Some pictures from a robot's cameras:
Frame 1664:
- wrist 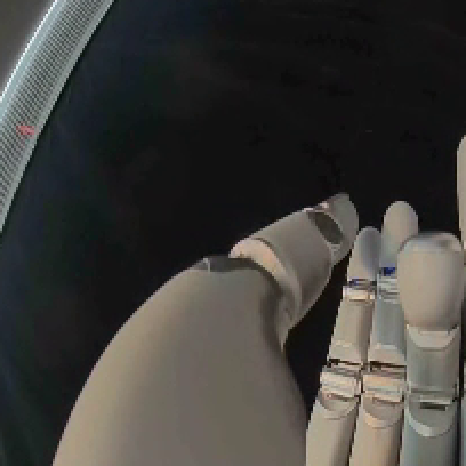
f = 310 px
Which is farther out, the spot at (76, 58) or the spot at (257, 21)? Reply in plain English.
Of the spot at (76, 58) and the spot at (257, 21), the one with the larger depth is the spot at (76, 58).

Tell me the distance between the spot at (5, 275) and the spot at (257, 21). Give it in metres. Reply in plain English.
The Euclidean distance from the spot at (5, 275) to the spot at (257, 21) measures 1.197 metres.

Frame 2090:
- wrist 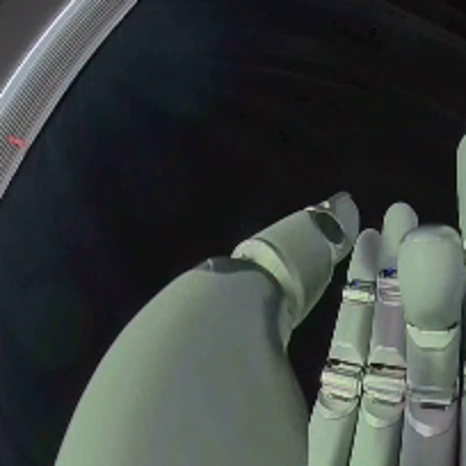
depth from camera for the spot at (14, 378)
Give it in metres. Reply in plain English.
In this image, the depth of the spot at (14, 378) is roughly 0.849 metres.

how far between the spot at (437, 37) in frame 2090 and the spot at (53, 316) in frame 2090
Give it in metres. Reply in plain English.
The distance of the spot at (437, 37) in frame 2090 from the spot at (53, 316) in frame 2090 is about 1.336 metres.

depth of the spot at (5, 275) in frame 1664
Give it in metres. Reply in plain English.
Seen from the camera, the spot at (5, 275) in frame 1664 lies at a depth of 1.123 metres.

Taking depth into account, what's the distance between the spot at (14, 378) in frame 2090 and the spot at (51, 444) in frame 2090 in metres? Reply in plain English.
In the real scene, the spot at (14, 378) in frame 2090 and the spot at (51, 444) in frame 2090 are separated by 0.250 metres, point to point.

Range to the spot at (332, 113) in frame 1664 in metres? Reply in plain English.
As far as I can tell, the spot at (332, 113) in frame 1664 is 0.690 metres from the camera.

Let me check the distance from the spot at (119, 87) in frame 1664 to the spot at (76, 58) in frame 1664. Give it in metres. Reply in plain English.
The distance of the spot at (119, 87) in frame 1664 from the spot at (76, 58) in frame 1664 is about 0.423 metres.

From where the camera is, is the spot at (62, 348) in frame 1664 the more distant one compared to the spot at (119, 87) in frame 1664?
no

